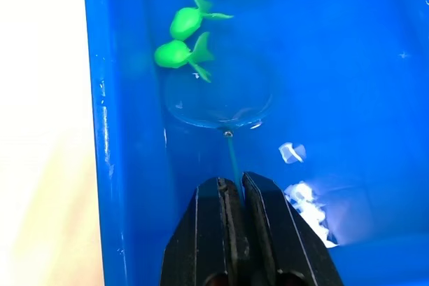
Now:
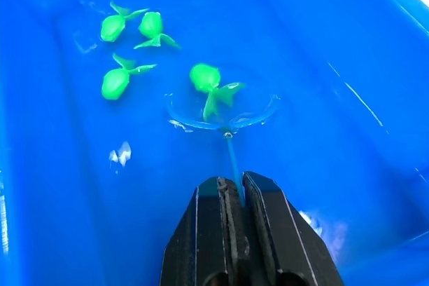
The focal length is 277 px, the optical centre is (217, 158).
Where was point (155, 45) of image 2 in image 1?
out of view
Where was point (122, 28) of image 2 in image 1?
out of view
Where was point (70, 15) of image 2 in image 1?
out of view
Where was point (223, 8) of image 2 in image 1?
out of view
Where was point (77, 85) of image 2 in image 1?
[158, 3]
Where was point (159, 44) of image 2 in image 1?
out of view
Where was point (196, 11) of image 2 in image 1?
out of view
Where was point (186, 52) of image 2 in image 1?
out of view
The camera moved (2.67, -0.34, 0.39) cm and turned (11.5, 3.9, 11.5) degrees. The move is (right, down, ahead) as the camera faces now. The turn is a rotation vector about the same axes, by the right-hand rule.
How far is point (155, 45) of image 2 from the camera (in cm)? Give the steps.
Match in image 1: out of view, so can't triangulate
Depth ≈ 18.4 cm
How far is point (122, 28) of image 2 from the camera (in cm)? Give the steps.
Match in image 1: out of view, so can't triangulate
Depth ≈ 18.9 cm
